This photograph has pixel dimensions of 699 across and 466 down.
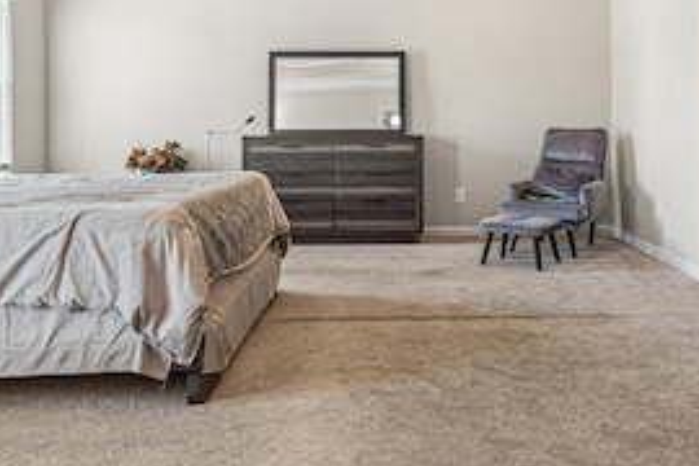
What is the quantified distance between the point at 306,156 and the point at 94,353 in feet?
12.4

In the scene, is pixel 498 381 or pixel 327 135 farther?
pixel 327 135

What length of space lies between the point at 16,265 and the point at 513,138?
4721mm

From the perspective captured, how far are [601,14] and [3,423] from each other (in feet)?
18.3

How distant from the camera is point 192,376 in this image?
9.39ft

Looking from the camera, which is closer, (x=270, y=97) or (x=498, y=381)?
(x=498, y=381)

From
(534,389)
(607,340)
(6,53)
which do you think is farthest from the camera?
(6,53)

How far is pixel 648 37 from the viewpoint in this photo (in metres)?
5.48

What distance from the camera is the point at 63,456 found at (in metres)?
2.48

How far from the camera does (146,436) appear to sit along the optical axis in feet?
8.56

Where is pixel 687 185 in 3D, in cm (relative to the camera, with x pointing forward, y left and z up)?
(483, -224, 32)

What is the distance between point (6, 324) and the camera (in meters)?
2.87

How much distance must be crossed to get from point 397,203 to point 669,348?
3.35 m

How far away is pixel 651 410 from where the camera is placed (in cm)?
259

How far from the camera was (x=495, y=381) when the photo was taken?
116 inches

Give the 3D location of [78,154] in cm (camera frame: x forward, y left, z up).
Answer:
(686, 230, 72)

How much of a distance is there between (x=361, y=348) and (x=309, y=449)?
3.45 ft

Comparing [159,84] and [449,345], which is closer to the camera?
[449,345]

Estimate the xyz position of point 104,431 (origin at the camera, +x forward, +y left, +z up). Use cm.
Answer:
(268, 77, -62)

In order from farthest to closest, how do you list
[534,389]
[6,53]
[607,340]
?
[6,53], [607,340], [534,389]

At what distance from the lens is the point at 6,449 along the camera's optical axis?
256cm

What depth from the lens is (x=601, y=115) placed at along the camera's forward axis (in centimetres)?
653

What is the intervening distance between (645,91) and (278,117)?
3.10m
